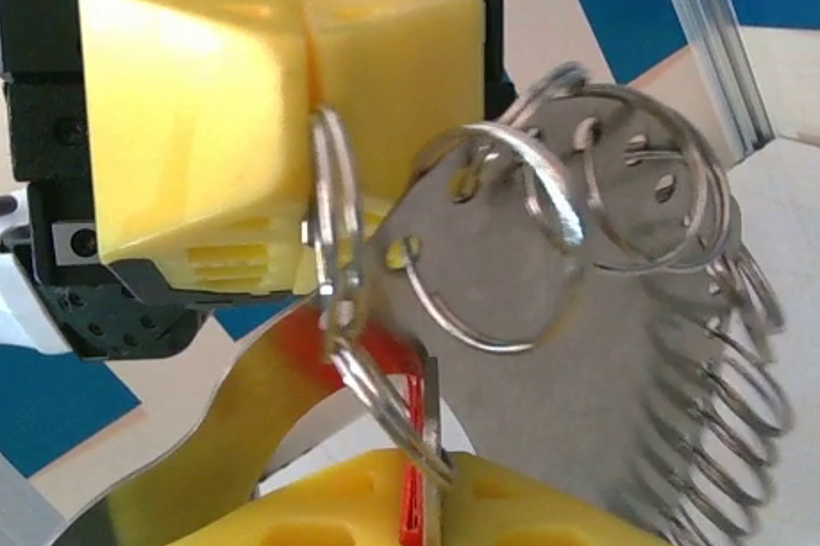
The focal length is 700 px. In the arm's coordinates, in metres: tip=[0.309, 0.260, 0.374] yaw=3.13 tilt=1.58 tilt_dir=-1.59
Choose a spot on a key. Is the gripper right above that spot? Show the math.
Key: pixel (422, 480)
Going straight down, the gripper lands at: (428, 488)
Gap right in the picture ~ 0.005 m
Gap up in the picture ~ -0.012 m
Picture right, in the arm's axes = (cos(yaw), sin(yaw)) = (cos(3.13), sin(3.13)) = (-1.000, 0.012)
Picture up, in the arm's axes = (-sin(yaw), cos(yaw)) = (-0.012, -1.000)
Move = gap right * picture right + gap up * picture up = 0.005 * (-1.000, 0.012) + (-0.012) * (-0.012, -1.000) = (-0.005, 0.012) m
Target = tip + move = (0.309, 0.260) + (-0.005, 0.012) = (0.304, 0.272) m
Distance to move = sqrt((-0.005)**2 + 0.012**2) = 0.013 m
Lined up (within 0.02 m)? 0.013 < 0.02, so yes
